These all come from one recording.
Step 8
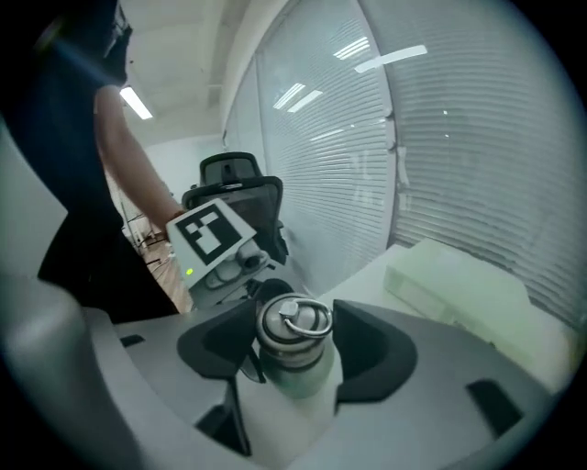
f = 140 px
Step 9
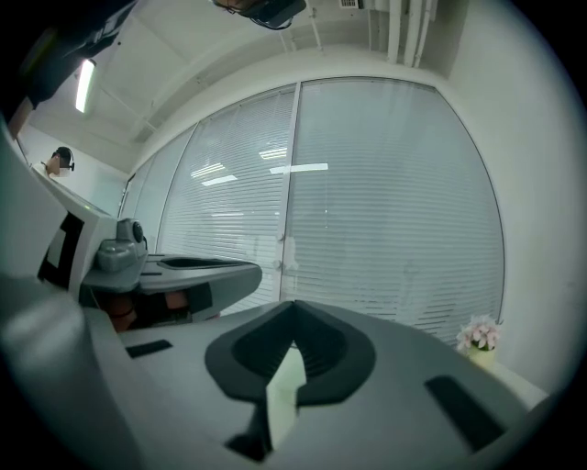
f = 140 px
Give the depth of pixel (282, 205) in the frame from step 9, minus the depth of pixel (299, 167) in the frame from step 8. -243 mm
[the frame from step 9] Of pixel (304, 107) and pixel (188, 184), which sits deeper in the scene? pixel (188, 184)
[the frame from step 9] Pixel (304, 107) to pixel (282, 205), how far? 661 mm
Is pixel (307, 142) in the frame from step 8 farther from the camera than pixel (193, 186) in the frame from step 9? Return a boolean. false
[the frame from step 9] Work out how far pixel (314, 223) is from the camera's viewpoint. 519 mm
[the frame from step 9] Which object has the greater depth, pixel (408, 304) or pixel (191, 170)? pixel (191, 170)
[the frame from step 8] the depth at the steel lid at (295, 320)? 82 mm
